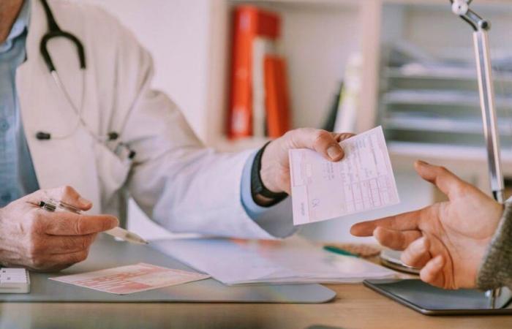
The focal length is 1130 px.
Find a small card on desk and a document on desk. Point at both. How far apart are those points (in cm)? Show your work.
Small card on desk: pixel (132, 278), depth: about 132.8 cm
Document on desk: pixel (269, 261), depth: about 146.5 cm
Difference across the image: about 16.3 cm
Depth difference = 146.5 - 132.8 = 13.7 cm
Straight-line distance = sqrt(difference across the image^2 + depth difference^2) = sqrt(16.3^2 + 13.7^2) = 21.3 cm
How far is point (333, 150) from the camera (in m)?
1.34
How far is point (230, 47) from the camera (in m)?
2.54
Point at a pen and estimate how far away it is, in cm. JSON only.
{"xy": [112, 232], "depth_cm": 138.7}
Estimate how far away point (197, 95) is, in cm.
265.6
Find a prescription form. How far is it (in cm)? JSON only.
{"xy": [343, 180], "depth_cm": 131.7}
